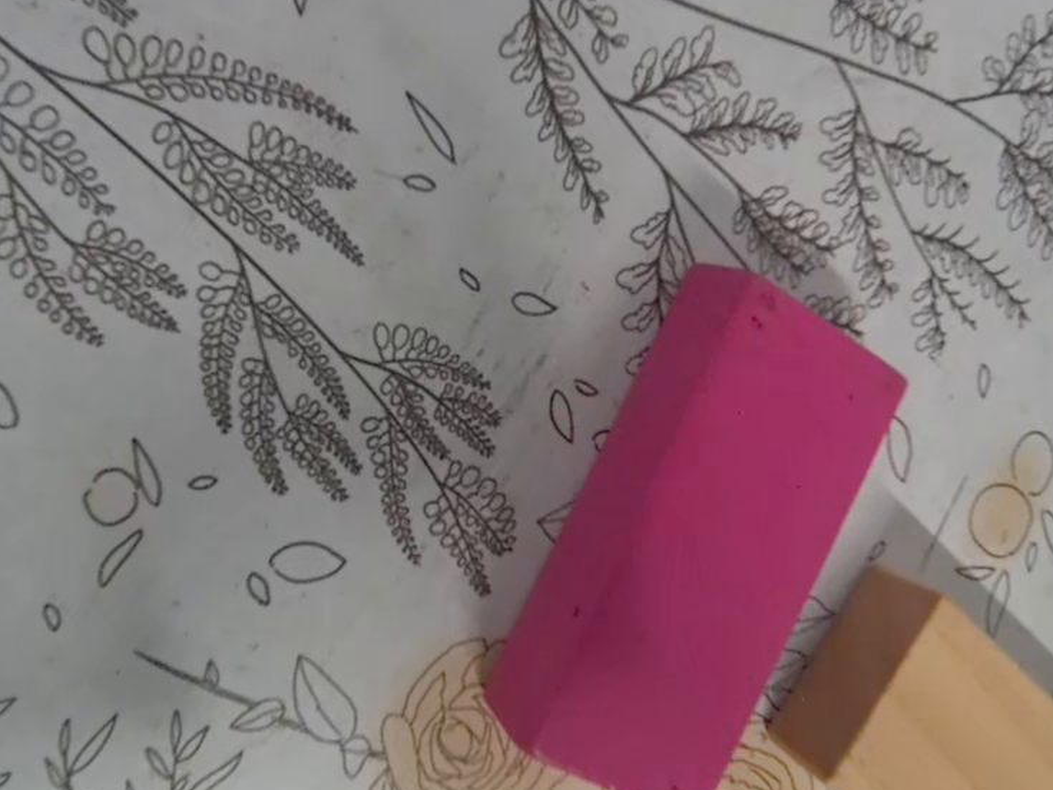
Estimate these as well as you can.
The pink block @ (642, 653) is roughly 3.1 cm across.
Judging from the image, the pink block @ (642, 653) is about 6.0 cm long.
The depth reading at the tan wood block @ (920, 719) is 13.3 cm.
